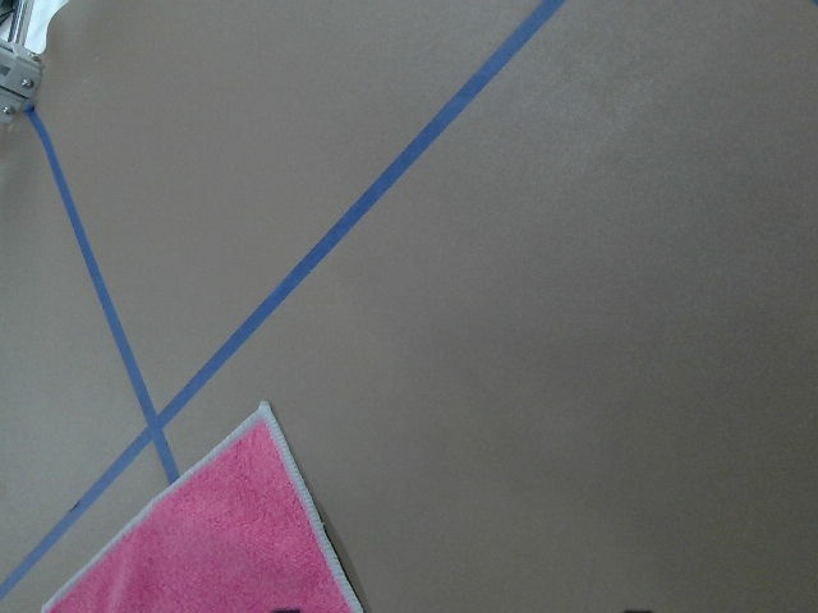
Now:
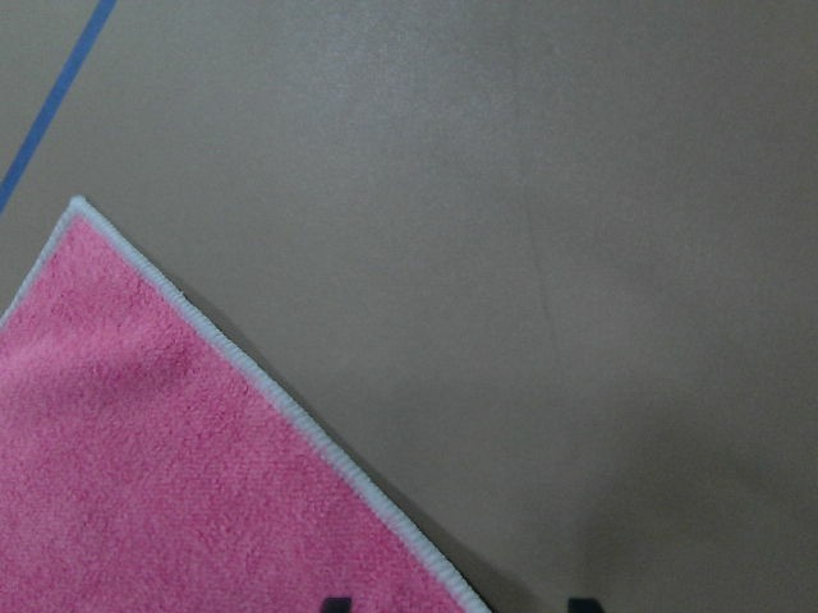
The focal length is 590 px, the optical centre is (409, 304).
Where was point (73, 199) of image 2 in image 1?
[262, 403]
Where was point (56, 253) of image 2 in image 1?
[242, 440]
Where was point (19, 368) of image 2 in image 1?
[199, 516]
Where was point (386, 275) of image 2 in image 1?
[471, 596]
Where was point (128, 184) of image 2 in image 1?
[302, 413]
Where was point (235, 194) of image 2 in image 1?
[377, 468]
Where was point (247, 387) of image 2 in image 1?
out of view
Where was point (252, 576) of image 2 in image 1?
out of view
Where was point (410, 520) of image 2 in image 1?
out of view
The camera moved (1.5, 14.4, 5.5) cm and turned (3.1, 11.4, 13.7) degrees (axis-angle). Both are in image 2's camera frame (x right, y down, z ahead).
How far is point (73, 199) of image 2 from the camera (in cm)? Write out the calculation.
Match in image 1: (262, 403)
Lens distortion: small
With the camera's turn undone = (262, 403) rotated by (-3.1, -11.4, -13.7) degrees = (162, 494)
Disparity in y = 494 - 199 = 295 px
Pixels from centre = 494 - 304 = 190 px
Depth = (focal length * move down - pixels from centre * move ahead) / disparity = (590 * 14.4 - 190 * 5.5) / 295 = (8496 - 1045) / 295 = 7451 / 295 = 25.3 cm
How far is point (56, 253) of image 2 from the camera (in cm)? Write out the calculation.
Match in image 1: (242, 440)
Lens distortion: small
With the camera's turn undone = (242, 440) rotated by (-3.1, -11.4, -13.7) degrees = (149, 540)
Disparity in y = 540 - 253 = 287 px
Pixels from centre = 540 - 304 = 236 px
Depth = (focal length * move down - pixels from centre * move ahead) / disparity = (590 * 14.4 - 236 * 5.5) / 287 = (8496 - 1298) / 287 = 7198 / 287 = 25.1 cm
